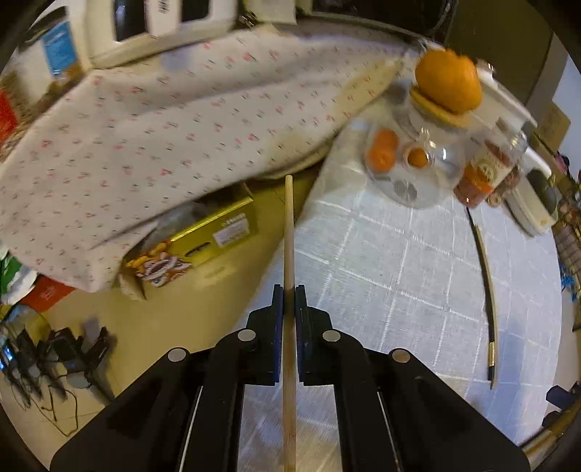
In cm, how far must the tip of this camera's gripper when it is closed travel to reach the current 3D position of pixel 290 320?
1.8

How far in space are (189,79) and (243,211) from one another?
10.09 inches

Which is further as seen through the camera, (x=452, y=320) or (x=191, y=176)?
(x=191, y=176)

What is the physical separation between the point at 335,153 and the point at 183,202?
0.265m

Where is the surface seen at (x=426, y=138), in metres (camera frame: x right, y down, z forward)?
(0.146, -0.107, 0.193)

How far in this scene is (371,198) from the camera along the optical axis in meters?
0.259

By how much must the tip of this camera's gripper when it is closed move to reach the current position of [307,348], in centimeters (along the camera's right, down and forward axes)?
(0.7, 0.8, -5.2)

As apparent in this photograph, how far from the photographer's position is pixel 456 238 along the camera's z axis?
24.0 cm

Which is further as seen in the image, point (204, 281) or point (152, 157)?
point (204, 281)

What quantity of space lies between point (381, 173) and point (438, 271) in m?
0.147

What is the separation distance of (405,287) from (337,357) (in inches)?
6.72

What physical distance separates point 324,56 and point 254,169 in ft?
0.809

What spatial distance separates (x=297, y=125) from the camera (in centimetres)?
38.4

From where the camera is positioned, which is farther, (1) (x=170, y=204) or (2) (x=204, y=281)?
(2) (x=204, y=281)

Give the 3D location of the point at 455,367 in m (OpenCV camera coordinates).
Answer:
(0.180, 0.141, 0.163)

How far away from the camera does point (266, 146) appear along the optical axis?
1.241 feet

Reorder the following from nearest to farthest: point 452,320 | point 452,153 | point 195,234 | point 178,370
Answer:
point 178,370 → point 452,320 → point 452,153 → point 195,234

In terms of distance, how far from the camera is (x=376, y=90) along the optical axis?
0.379 meters

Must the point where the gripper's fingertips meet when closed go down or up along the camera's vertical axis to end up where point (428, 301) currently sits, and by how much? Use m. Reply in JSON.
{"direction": "down", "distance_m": 0.034}

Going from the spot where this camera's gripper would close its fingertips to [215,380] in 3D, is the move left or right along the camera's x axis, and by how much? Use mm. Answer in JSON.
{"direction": "left", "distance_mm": 23}

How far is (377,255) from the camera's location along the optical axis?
223mm

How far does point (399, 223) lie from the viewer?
0.801 ft

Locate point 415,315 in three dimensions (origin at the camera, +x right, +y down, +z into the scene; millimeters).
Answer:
(128, 79, 193)

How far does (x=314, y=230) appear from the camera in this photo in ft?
0.765

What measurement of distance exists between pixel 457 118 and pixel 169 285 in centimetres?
58.8

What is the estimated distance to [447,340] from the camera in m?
0.179

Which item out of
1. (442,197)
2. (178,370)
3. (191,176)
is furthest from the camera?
(191,176)
